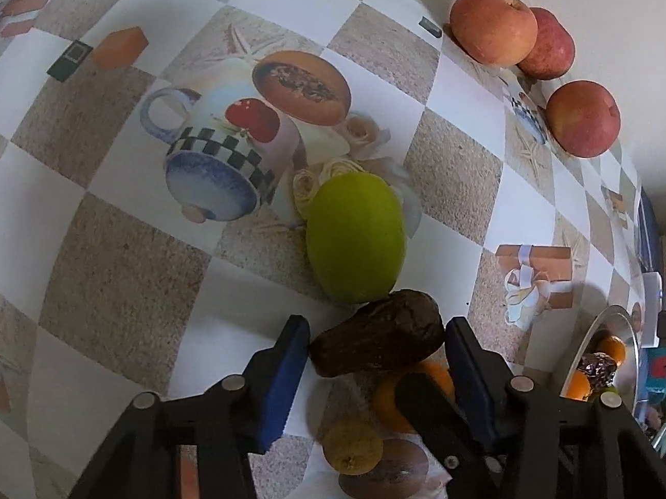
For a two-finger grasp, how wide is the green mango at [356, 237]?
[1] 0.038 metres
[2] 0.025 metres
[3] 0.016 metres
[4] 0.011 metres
1
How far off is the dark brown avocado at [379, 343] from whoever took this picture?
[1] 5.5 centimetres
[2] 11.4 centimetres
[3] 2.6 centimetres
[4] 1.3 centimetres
2
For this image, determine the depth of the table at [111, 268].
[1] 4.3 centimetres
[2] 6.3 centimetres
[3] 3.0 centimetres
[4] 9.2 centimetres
4
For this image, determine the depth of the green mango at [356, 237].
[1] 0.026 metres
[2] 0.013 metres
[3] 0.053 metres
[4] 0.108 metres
4
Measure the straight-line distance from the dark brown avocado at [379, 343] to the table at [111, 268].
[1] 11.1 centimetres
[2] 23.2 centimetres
1
